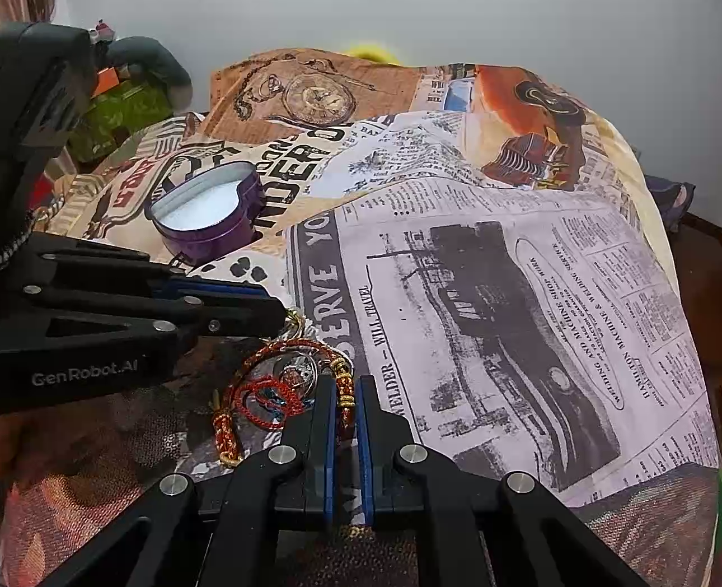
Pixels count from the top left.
What distance separates the surface at (365, 568) from the camera?
=> 7 centimeters
What distance separates the surface at (585, 106) from the camera?
=> 50 centimeters
What distance separates the surface at (455, 31) from the camera?
=> 101 centimeters
What distance separates the surface at (571, 278) from the camera?
=> 21 centimeters
What distance separates the surface at (409, 343) from the camera?
=> 15 centimeters
What distance separates the surface at (370, 339) from the camera?
=> 16 centimeters
How far from the camera would you say the surface at (124, 302) is?
=> 9 centimeters
Please give distance of the surface at (455, 31) from the surface at (571, 278).
=> 129 centimeters
